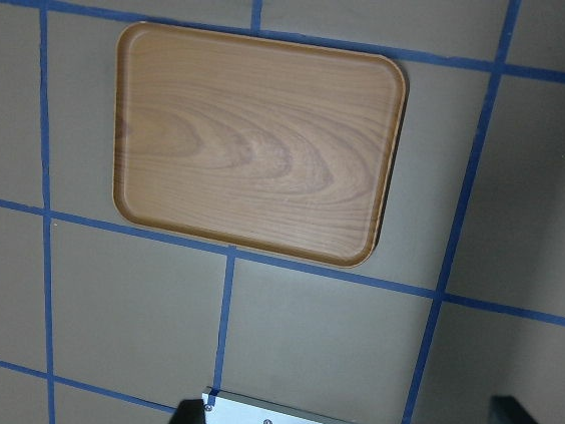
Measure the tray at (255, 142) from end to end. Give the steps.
Real size: about 31.0 cm
Endpoints: (115, 120), (391, 166)
Size in pixels = sqrt((391 - 115)^2 + (166 - 120)^2) = 280 px
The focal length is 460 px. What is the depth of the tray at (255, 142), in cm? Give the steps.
Depth = focal length * real size / size in pixels = 460 * 31.0 / 280 = 50.9 cm
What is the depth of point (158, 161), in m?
0.525
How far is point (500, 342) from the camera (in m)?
0.511
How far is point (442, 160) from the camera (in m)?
0.470
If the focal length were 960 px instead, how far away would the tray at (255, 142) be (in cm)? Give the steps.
Depth = focal length * real size / size in pixels = 960 * 31.0 / 280 = 106.3 cm
